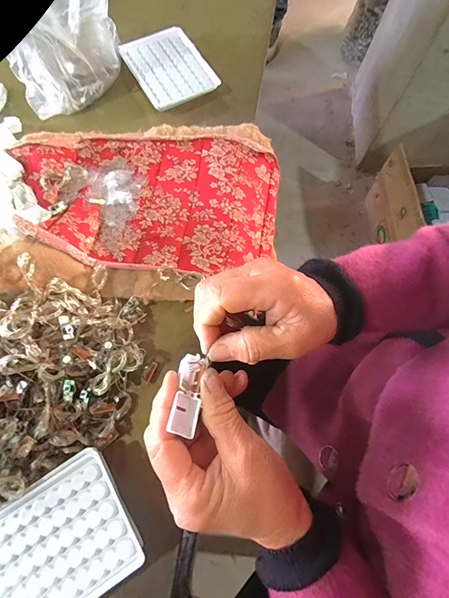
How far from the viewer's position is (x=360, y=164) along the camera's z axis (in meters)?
1.26

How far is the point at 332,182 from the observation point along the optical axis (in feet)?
4.10

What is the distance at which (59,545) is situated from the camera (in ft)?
0.84

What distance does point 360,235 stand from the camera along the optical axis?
1164 mm

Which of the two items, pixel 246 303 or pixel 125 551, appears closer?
pixel 246 303

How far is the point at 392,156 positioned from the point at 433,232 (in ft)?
2.72

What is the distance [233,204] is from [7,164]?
0.894ft

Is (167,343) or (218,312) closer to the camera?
(218,312)

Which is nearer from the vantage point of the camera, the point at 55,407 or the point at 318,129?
the point at 55,407

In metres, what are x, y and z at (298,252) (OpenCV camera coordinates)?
(0.270, -0.169, 1.183)

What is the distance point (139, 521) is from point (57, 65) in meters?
0.51

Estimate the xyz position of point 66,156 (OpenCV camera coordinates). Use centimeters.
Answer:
(-19.0, -17.2, 39.0)

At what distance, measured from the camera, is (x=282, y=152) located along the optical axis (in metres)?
1.27

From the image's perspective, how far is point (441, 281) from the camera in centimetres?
27.8

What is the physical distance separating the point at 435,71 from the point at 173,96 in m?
0.89

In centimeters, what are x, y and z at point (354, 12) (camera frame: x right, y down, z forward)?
(55.4, -122.3, 138.2)

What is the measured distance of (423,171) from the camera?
36.38 inches

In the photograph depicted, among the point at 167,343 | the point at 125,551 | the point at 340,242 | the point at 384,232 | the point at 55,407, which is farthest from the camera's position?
the point at 340,242

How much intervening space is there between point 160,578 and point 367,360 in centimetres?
30.2

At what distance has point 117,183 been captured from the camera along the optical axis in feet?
1.29

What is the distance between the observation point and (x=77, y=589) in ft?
0.81

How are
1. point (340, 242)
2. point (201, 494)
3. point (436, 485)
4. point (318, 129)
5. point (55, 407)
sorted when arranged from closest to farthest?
point (201, 494), point (436, 485), point (55, 407), point (340, 242), point (318, 129)

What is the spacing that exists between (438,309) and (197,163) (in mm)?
310
